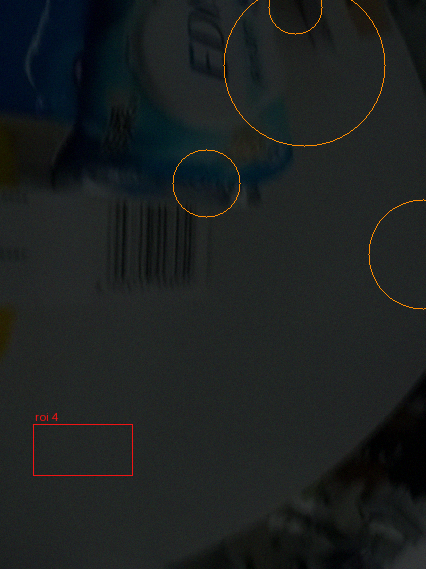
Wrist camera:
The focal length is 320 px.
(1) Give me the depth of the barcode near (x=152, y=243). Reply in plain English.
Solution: Measured from the camera, the barcode near (x=152, y=243) is 8.6 cm away.
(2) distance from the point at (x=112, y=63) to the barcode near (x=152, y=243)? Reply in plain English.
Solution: The estimated distance from the barcode near (x=152, y=243) to the point at (x=112, y=63) is 6.8 cm.
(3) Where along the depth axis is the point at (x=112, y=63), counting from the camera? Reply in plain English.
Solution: The point at (x=112, y=63) lies at roughly 8.8 cm from the camera.
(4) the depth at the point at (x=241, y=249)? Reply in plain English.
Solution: The point at (x=241, y=249) lies at roughly 19.1 cm from the camera.
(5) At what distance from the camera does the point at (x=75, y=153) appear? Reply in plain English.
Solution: The point at (x=75, y=153) has a depth from the camera of 10.1 cm.
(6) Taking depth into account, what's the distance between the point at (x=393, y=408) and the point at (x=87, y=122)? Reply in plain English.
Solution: Between the point at (x=393, y=408) and the point at (x=87, y=122), the distance is 50.9 cm.
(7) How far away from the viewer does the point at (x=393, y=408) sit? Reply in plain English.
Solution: The camera is separated from the point at (x=393, y=408) by 40.2 cm.
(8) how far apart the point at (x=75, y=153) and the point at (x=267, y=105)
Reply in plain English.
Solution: In the real scene, the point at (x=75, y=153) and the point at (x=267, y=105) are separated by 8.8 cm, point to point.
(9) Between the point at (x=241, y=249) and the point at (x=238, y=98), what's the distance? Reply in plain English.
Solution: Straight-line distance, the point at (x=241, y=249) to the point at (x=238, y=98): 9.4 cm.
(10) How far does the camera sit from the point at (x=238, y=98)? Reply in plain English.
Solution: From the lens, the point at (x=238, y=98) is about 11.5 cm away.
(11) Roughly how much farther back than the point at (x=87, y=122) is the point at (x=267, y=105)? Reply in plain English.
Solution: The camera's distance to the point at (x=267, y=105) is greater than its distance to the point at (x=87, y=122) by 3.5 cm.
